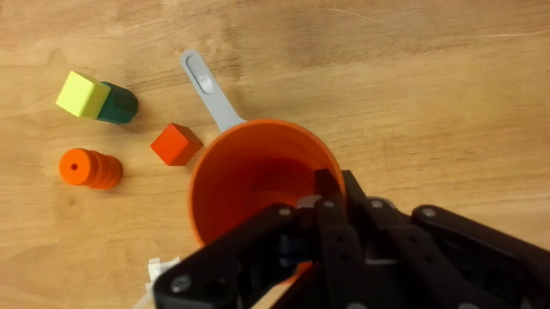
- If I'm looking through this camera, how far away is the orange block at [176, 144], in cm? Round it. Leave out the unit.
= 30
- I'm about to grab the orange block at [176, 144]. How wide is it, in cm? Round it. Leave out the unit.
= 4
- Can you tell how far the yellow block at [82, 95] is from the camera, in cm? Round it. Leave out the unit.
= 28
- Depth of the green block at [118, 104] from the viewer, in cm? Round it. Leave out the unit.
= 32
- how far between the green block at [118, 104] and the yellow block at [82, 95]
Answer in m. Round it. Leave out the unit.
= 0.04
